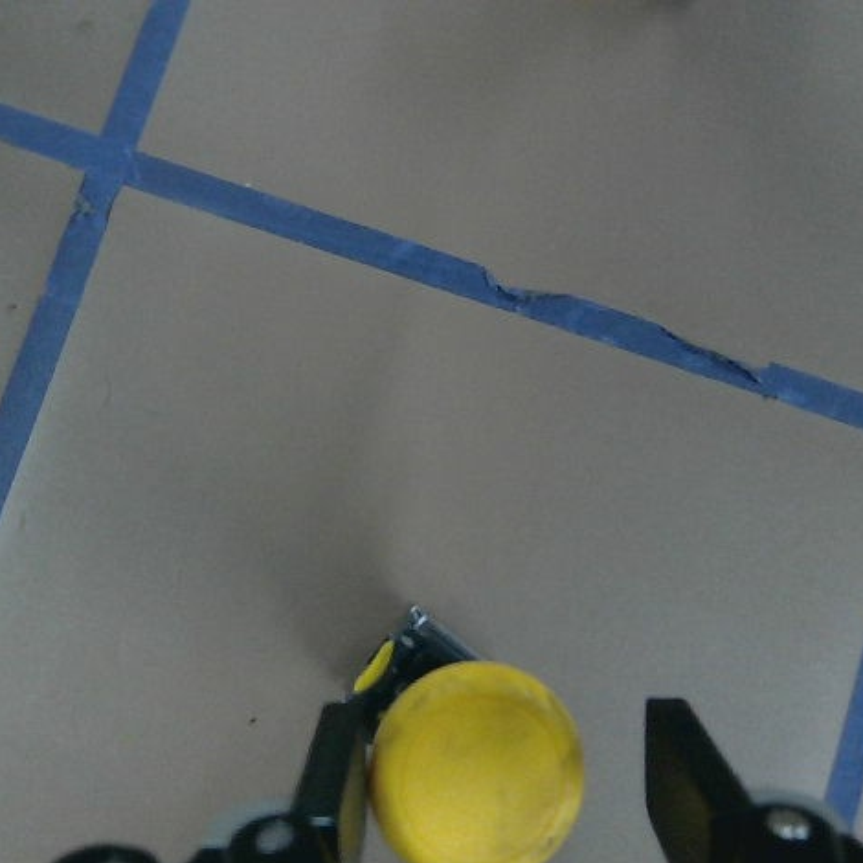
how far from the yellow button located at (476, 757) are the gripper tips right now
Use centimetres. 1.5
